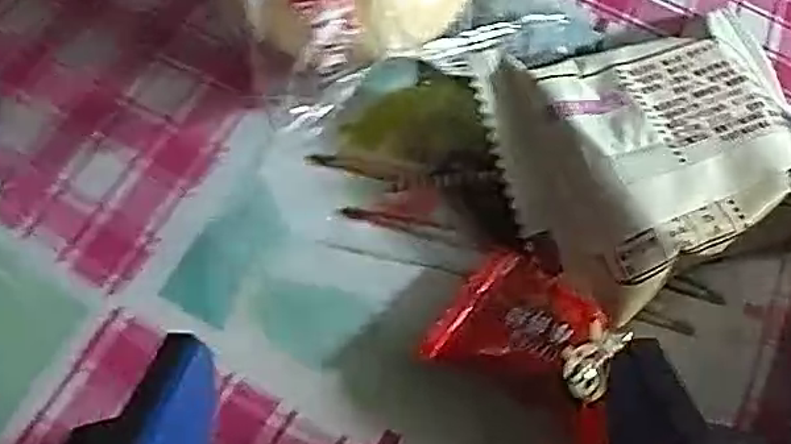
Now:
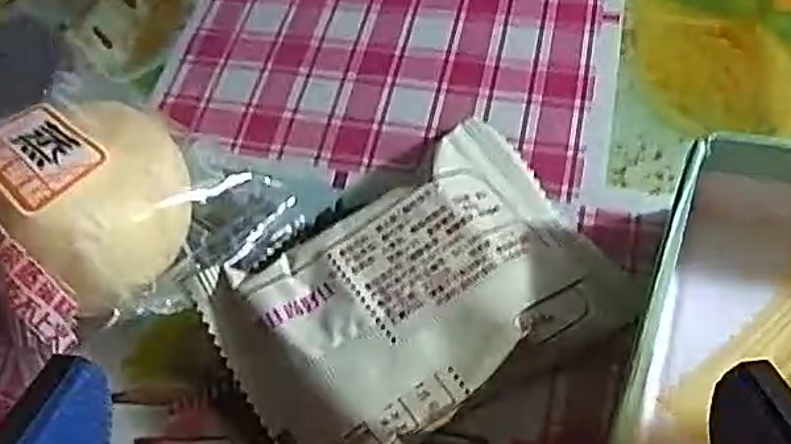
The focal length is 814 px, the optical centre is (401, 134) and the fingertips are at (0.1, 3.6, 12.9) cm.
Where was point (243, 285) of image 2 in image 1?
[530, 72]
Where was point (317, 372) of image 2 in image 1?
[607, 169]
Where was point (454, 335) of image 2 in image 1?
[735, 171]
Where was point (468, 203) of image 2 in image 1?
[742, 68]
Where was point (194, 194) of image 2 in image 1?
out of view
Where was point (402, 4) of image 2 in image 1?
out of view
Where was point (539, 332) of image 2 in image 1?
out of view
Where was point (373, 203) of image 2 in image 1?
[656, 41]
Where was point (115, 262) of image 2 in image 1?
[412, 3]
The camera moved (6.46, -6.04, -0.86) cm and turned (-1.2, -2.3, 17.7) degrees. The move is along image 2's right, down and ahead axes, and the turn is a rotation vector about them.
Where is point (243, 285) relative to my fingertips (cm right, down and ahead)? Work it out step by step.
Match in image 1: (530, 72)
Lens distortion: small
Without the rotation = (530, 72) rotated by (1.2, 2.3, -17.7) degrees = (536, 13)
Shift in x = 536 − 243 = 293 px
Pixels from centre = 536 − 401 = 135 px
Depth = (focal length × move right − pixels from centre × move ahead) ÷ shift = (814 × 6.46 − 135 × (-0.86)) ÷ 293 = (5258.44 − (-116.1)) ÷ 293 = 5374.54 ÷ 293 = 18.3 cm
Right of the camera ≈ -3.7 cm
Down from the camera ≈ 3.5 cm
From the fingertips = (right, down, depth) − fingertips = (-3.7, 3.5, 18.3) − (0.1, 3.6, 12.9) = (-3.8, -0.1, 5.4) cm
Between the fingers? no
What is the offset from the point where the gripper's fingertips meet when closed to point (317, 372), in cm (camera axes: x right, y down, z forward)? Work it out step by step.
Match in image 1: (607, 169)
Lens distortion: small
Without the rotation = (607, 169) rotated by (1.2, 2.3, -17.7) degrees = (640, 82)
Shift in x = 640 − 317 = 323 px
Pixels from centre = 640 − 401 = 239 px
Depth = (focal length × move right − pixels from centre × move ahead) ÷ shift = (814 × 6.46 − 239 × (-0.86)) ÷ 323 = (5258.44 − (-205.54)) ÷ 323 = 5463.98 ÷ 323 = 16.9 cm
Right of the camera ≈ -1.8 cm
Down from the camera ≈ 5.1 cm
From the fingertips = (right, down, depth) − fingertips = (-1.8, 5.1, 16.9) − (0.1, 3.6, 12.9) = (-1.9, 1.5, 4.0) cm
Between the fingers? no
